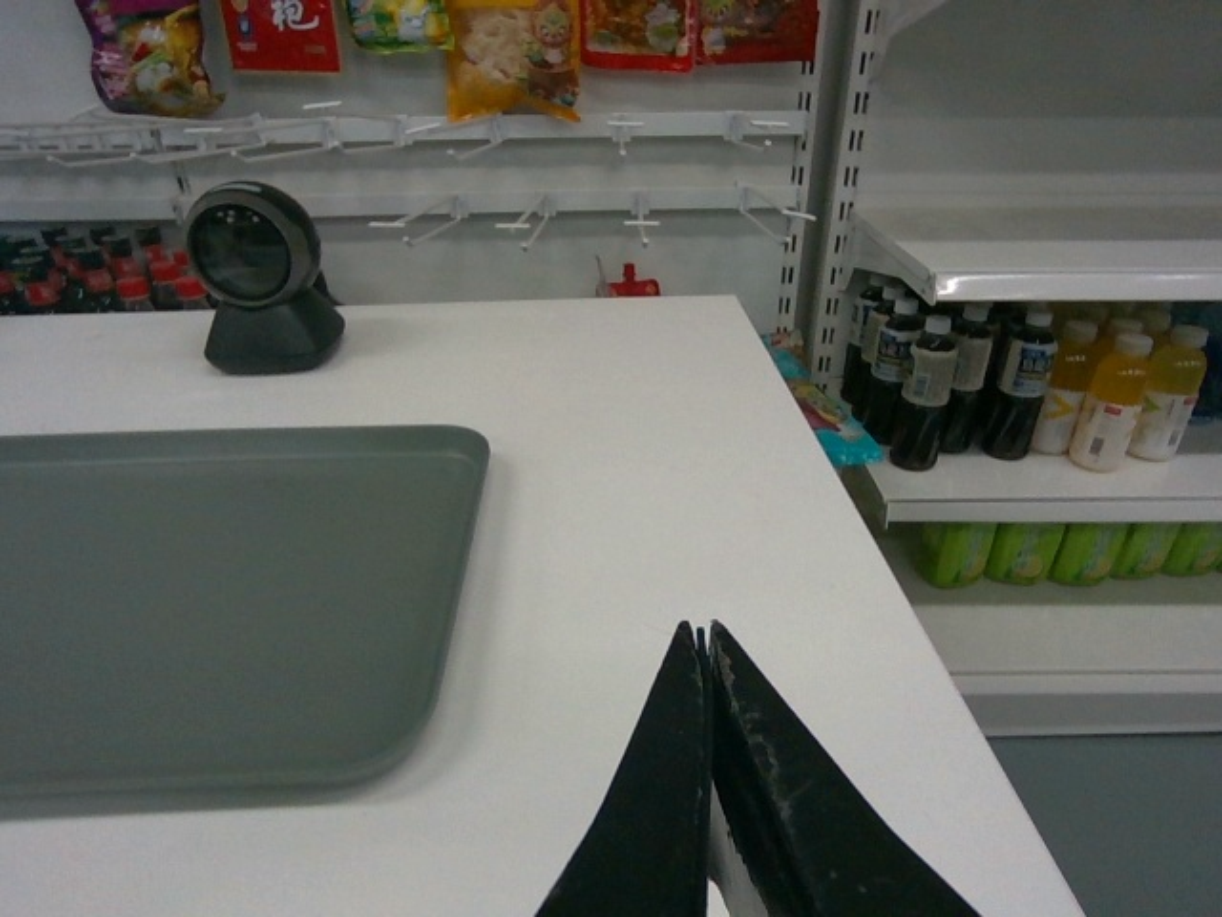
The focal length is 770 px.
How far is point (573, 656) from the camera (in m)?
0.333
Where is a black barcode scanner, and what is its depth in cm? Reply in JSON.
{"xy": [258, 276], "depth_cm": 57.5}
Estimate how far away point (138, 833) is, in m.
0.262
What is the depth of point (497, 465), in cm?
47.4
